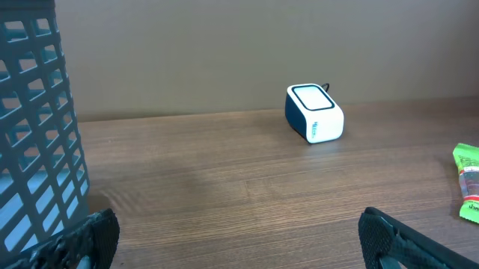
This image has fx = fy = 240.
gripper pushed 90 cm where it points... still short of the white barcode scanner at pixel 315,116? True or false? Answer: False.
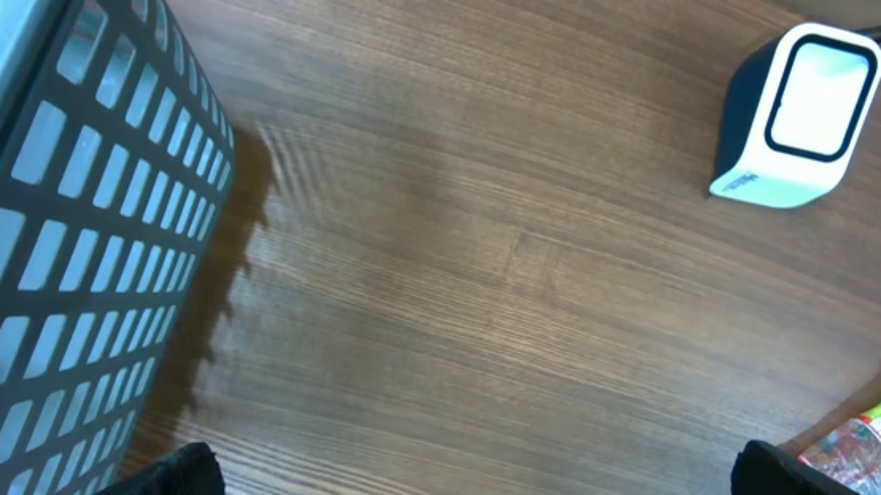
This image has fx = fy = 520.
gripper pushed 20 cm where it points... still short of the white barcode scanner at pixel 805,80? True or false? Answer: True.
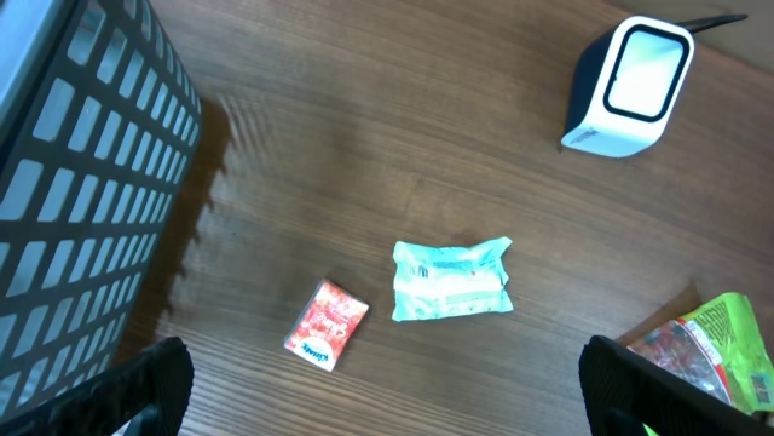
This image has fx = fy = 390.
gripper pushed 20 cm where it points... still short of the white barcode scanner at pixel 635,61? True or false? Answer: True.
